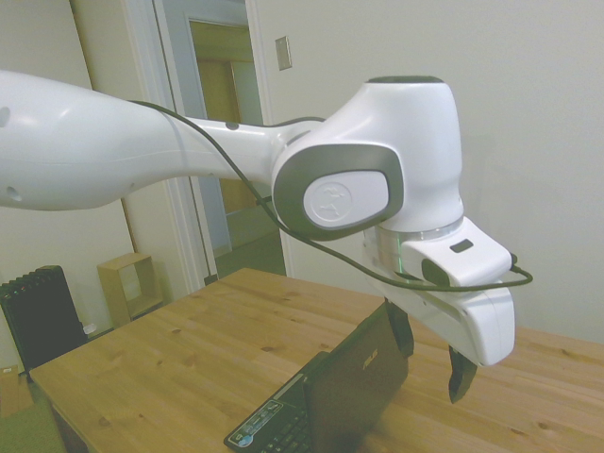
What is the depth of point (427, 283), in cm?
34.2
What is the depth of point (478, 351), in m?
0.323
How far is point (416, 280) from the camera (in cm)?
36.4
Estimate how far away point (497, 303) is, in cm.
30.8
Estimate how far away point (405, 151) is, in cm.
30.1
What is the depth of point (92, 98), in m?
0.288
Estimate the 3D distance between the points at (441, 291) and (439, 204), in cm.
7.7
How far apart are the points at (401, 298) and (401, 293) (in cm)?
0.7
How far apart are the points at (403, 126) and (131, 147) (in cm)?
22.9
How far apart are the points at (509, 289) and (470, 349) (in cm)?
6.5
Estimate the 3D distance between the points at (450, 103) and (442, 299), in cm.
17.7
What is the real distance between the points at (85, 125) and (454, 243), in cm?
31.3
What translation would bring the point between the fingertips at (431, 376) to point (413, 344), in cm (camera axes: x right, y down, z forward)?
-1.2, -2.8, 3.2
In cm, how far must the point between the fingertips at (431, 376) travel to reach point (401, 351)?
4.5
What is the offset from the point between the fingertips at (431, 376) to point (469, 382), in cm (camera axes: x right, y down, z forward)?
2.1, -1.5, -5.5
